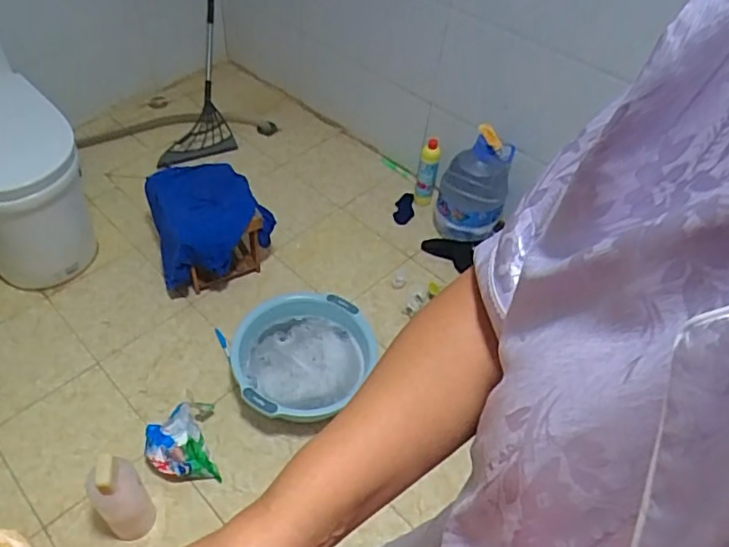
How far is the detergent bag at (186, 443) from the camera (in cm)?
148.8
